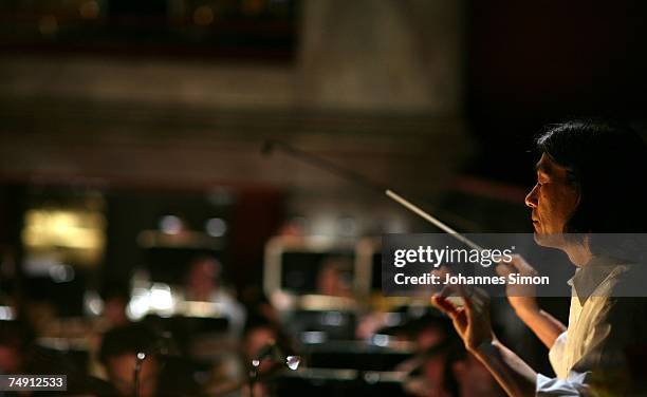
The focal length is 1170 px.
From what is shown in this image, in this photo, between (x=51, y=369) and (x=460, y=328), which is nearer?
(x=460, y=328)

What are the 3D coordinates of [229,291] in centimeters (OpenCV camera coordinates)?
(-103, 103, 1286)

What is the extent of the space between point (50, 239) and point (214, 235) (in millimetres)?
1958

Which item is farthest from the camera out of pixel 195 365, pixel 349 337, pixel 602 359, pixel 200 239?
pixel 200 239

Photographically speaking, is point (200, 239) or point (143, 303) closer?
point (143, 303)

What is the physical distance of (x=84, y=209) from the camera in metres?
14.3

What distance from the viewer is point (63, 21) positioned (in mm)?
12328

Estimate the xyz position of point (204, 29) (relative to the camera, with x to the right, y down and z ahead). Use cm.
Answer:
(-125, -179, 1233)

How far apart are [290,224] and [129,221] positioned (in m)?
2.11

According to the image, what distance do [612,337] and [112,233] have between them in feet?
38.2

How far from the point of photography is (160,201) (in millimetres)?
14352

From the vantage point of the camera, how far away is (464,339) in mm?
3463

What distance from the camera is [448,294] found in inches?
137

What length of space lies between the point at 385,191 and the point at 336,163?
25.4 feet

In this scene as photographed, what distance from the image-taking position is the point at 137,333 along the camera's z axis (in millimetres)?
5945

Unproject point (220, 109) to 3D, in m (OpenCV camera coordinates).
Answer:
(-1.06, -0.92, 12.01)

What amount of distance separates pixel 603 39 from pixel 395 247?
28.1 ft

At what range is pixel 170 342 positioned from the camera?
215 inches

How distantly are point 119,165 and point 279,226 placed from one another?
7.64ft

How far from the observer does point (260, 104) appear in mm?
12047

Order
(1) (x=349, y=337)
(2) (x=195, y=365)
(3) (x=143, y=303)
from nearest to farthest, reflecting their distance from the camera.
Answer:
(2) (x=195, y=365) < (1) (x=349, y=337) < (3) (x=143, y=303)

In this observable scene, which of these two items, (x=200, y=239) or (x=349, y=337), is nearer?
(x=349, y=337)

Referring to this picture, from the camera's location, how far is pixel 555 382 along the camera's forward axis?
3195 mm
